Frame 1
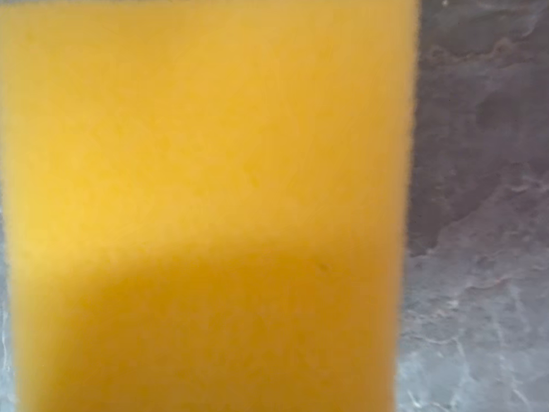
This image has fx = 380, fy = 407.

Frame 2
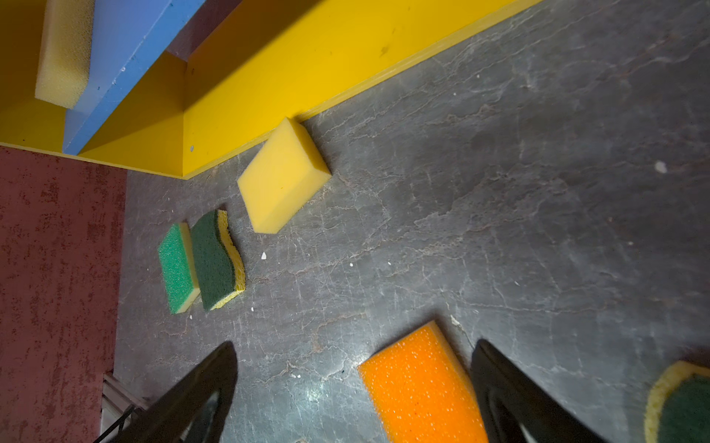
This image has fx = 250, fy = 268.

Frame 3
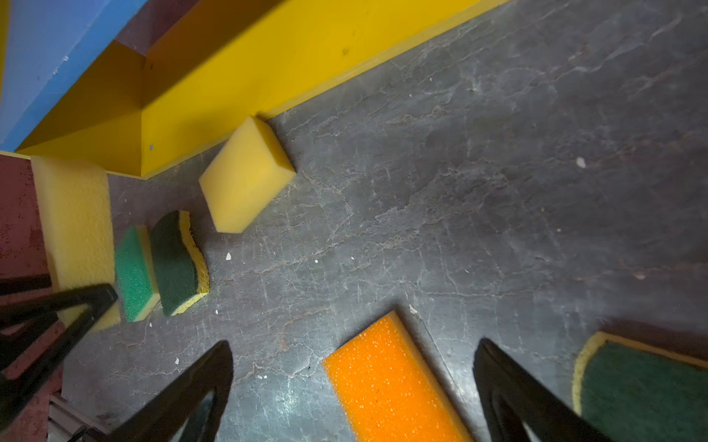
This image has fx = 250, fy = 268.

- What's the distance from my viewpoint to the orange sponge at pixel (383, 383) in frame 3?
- 17.6 centimeters.
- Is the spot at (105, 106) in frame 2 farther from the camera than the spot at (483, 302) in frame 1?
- Yep.
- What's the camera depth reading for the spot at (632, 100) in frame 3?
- 14.2 centimeters.
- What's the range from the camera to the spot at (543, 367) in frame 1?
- 15.9 centimeters.
